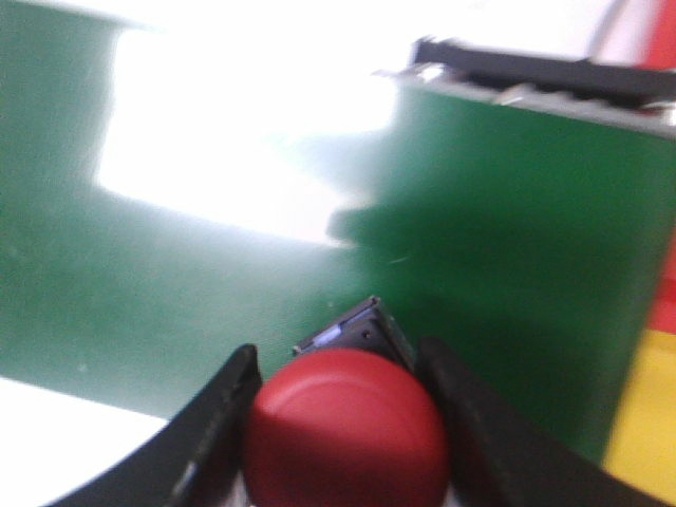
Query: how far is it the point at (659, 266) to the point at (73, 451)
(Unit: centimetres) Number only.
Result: 29.8
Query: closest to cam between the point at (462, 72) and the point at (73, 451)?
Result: point at (462, 72)
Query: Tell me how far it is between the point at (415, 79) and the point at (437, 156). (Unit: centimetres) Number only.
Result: 3.1
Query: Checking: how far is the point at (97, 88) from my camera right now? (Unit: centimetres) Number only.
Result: 20.5
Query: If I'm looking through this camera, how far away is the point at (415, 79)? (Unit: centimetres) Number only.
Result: 19.8
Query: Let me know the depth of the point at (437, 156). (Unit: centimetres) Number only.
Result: 19.7
